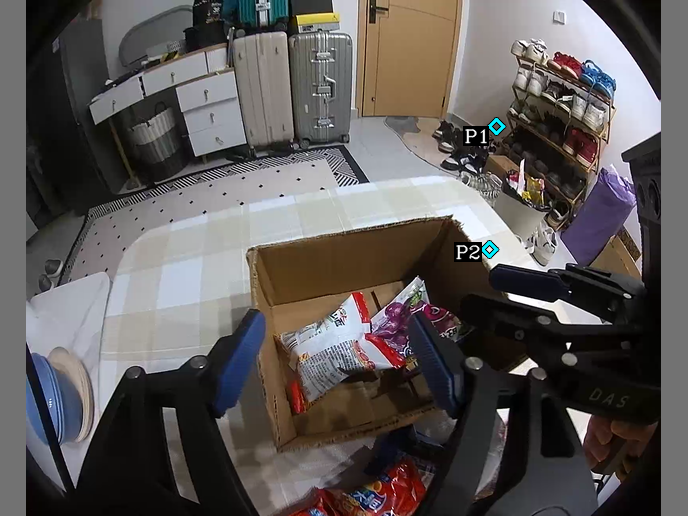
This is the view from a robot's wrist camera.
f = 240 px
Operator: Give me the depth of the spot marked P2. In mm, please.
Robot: 334mm.
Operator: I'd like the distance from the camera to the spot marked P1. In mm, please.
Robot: 1977mm.
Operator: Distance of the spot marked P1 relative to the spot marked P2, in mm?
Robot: 2571mm.
